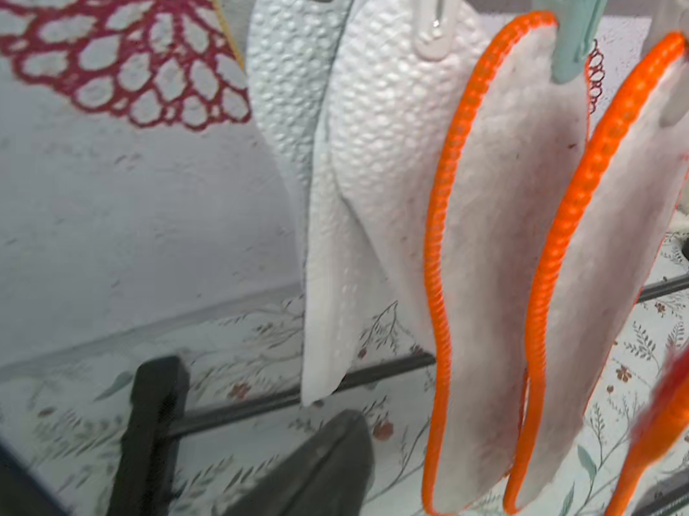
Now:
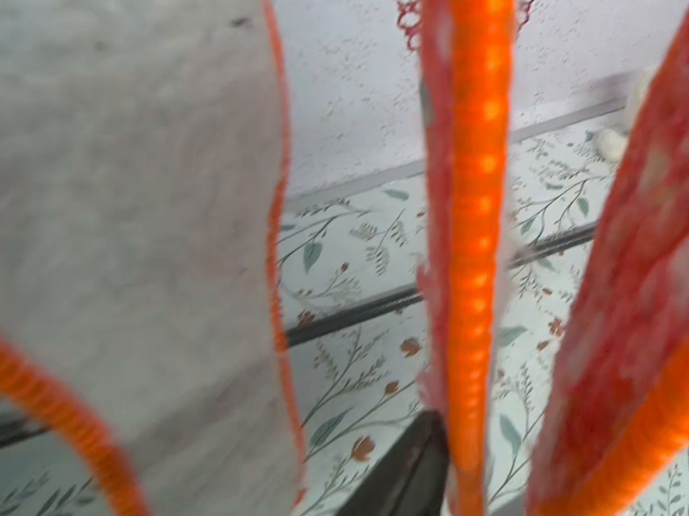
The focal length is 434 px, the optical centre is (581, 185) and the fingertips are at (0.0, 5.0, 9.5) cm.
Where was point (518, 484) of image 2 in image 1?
[595, 506]
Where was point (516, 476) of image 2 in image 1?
[593, 499]
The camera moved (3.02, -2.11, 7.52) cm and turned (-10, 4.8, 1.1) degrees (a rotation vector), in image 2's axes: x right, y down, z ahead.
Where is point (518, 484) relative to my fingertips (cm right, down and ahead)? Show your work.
Match in image 1: (595, 506)
Lens distortion: small
Without the rotation = (595, 506) rotated by (10, -4.8, -1.1) degrees = (564, 401)
Disparity in y = 401 − 484 = -83 px
Pixels from centre = 401 − 185 = 216 px
Depth = (focal length × move down − pixels from centre × move ahead) ÷ disparity = (434 × (-2.11) − 216 × 7.52) ÷ (-83) = (-915.74 − 1624.32) ÷ (-83) = -2540.06 ÷ (-83) = 30.6 cm
Right of the camera ≈ -4.3 cm
Down from the camera ≈ 19.7 cm
Offset = (right, down, depth) − fingertips = (-4.3, 19.7, 30.6) − (0.0, 5.0, 9.5) = (-4.3, 14.7, 21.1) cm
Is that point where the fingertips would close? no
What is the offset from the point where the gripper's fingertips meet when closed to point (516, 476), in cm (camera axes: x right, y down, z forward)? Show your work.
Match in image 1: (593, 499)
Lens distortion: small
Without the rotation = (593, 499) rotated by (10, -4.8, -1.1) degrees = (562, 396)
Disparity in y = 396 − 476 = -80 px
Pixels from centre = 396 − 185 = 211 px
Depth = (focal length × move down − pixels from centre × move ahead) ÷ disparity = (434 × (-2.11) − 211 × 7.52) ÷ (-80) = (-915.74 − 1586.72) ÷ (-80) = -2502.46 ÷ (-80) = 31.3 cm
Right of the camera ≈ -4.6 cm
Down from the camera ≈ 19.6 cm
Offset = (right, down, depth) − fingertips = (-4.6, 19.6, 31.3) − (0.0, 5.0, 9.5) = (-4.6, 14.6, 21.8) cm
Is that point where the fingertips would close? no
